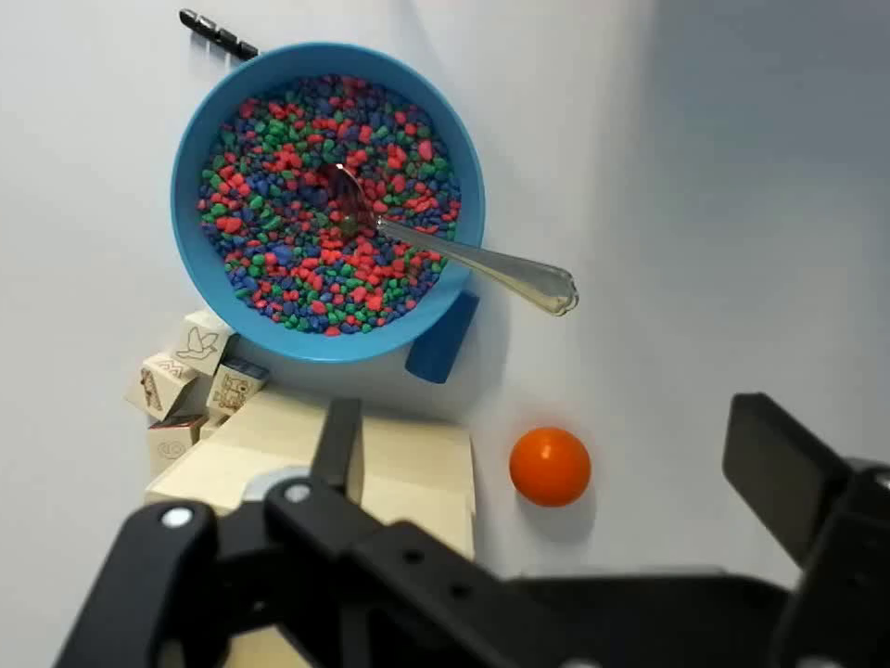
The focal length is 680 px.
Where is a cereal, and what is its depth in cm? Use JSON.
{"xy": [273, 255], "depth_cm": 41.4}
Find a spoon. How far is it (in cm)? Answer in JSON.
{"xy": [473, 257], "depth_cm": 35.4}
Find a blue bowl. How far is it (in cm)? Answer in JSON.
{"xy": [187, 200], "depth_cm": 39.9}
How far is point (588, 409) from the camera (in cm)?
46.4
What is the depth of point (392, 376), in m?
0.467
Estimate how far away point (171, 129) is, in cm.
44.4
